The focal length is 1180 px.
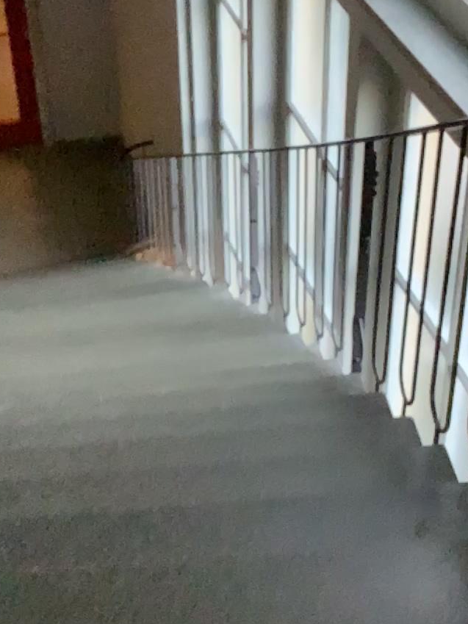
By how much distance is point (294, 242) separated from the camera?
15.9ft

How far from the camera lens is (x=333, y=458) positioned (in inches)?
110

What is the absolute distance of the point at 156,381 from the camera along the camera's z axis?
400cm

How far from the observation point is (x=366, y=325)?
3.67 m

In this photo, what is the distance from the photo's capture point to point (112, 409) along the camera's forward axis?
3.56 meters

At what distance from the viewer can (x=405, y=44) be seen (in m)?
3.93

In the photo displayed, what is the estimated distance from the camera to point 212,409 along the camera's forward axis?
11.4 ft
